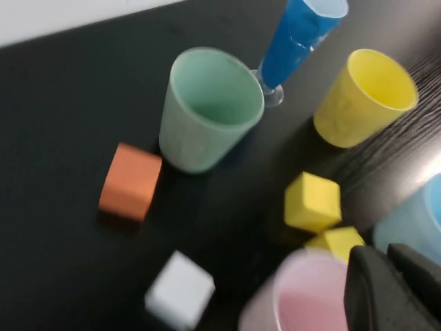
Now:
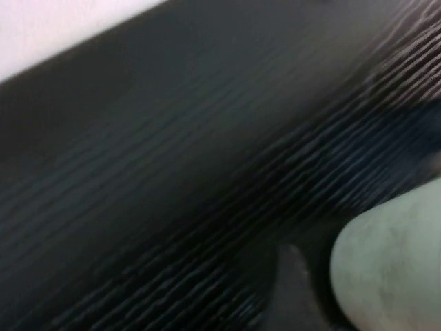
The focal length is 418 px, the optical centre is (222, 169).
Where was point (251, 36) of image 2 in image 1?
[140, 51]
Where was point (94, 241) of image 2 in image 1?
[39, 125]
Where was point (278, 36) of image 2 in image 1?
[156, 52]
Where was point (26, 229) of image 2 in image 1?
[6, 116]
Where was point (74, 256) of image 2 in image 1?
[28, 129]
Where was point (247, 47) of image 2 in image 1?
[137, 55]
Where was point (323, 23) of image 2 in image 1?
[184, 49]
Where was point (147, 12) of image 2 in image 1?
[81, 34]
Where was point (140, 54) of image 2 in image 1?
[75, 52]
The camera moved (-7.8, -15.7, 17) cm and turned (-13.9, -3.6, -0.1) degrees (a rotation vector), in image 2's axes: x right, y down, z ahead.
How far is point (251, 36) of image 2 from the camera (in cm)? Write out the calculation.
In image 1: (140, 51)
Lens distortion: small
With the camera's turn undone = (140, 51) rotated by (13.9, 3.6, 0.1) degrees = (160, -67)
Disparity in y = -67 − 36 = -103 px
Pixels from centre = -67 − 169 = -236 px
Depth = (focal length × move down − pixels from centre × move ahead) / disparity = (418 × (-15.7) − (-236) × 17) / (-103) = (-6562.6 − (-4012)) / (-103) = -2550.6 / (-103) = 24.8 cm
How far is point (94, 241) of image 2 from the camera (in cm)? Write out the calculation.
In image 1: (39, 125)
Lens distortion: small
With the camera's turn undone = (39, 125) rotated by (13.9, 3.6, 0.1) degrees = (60, 20)
Disparity in y = 20 − 241 = -221 px
Pixels from centre = 20 − 169 = -149 px
Depth = (focal length × move down − pixels from centre × move ahead) / disparity = (418 × (-15.7) − (-149) × 17) / (-221) = (-6562.6 − (-2533)) / (-221) = -4029.6 / (-221) = 18.2 cm
